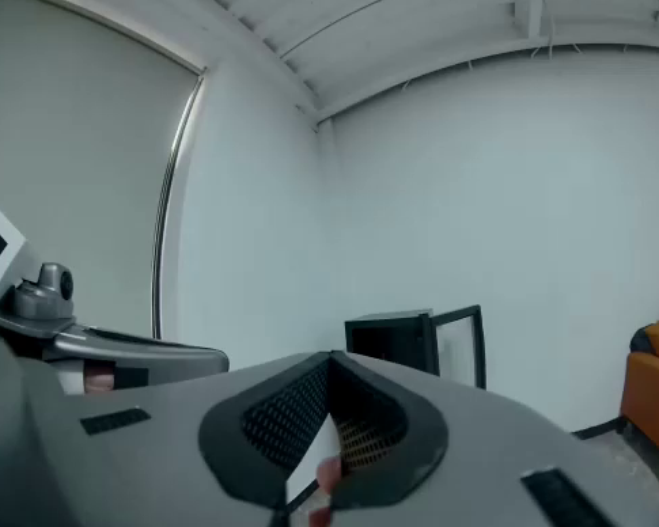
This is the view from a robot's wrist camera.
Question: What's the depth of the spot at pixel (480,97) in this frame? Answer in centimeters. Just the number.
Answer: 101.3

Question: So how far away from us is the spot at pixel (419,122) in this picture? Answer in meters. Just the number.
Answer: 1.251

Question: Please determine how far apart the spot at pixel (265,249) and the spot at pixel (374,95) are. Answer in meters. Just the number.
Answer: 1.648

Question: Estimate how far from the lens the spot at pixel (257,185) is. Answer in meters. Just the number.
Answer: 0.997

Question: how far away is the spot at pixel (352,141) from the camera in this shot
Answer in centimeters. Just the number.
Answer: 152.8

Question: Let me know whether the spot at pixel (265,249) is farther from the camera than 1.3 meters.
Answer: No

